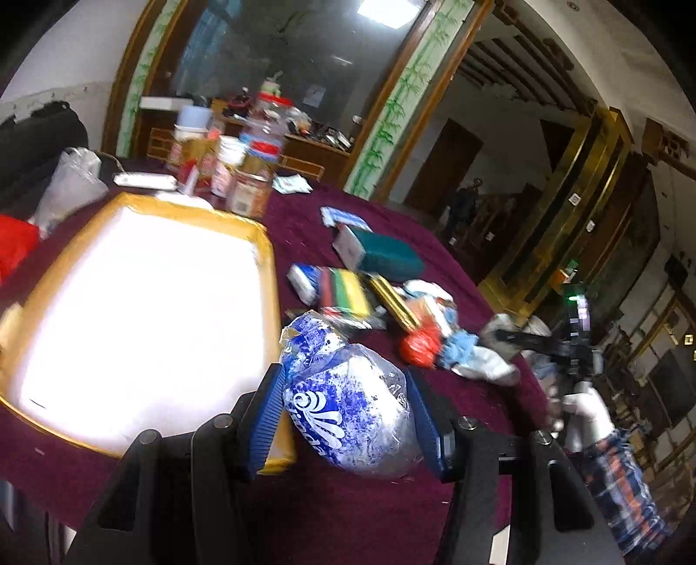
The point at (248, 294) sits 0.293 m from the camera.
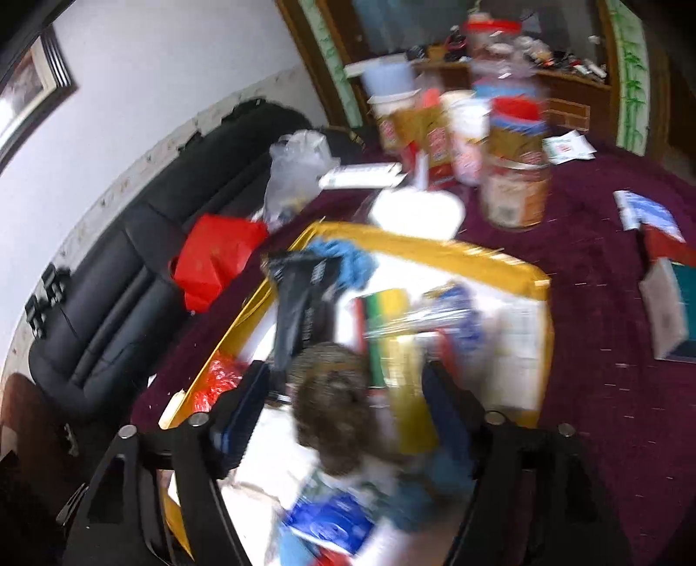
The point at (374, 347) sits 0.177 m from the camera.
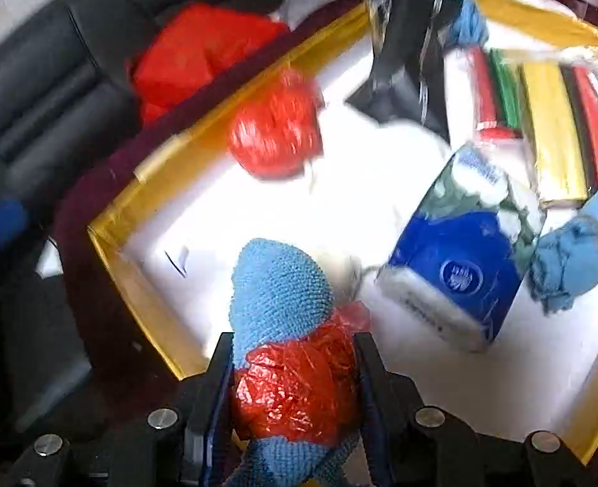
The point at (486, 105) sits 0.201 m from the camera.
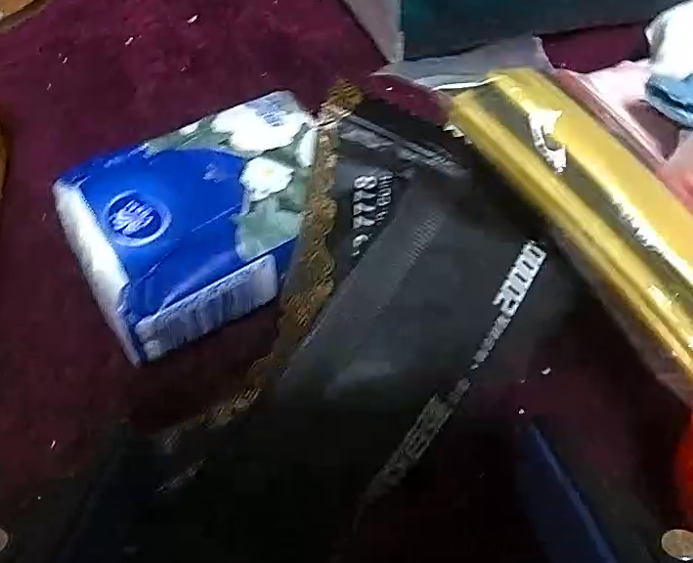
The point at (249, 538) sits 0.099 m from the camera.
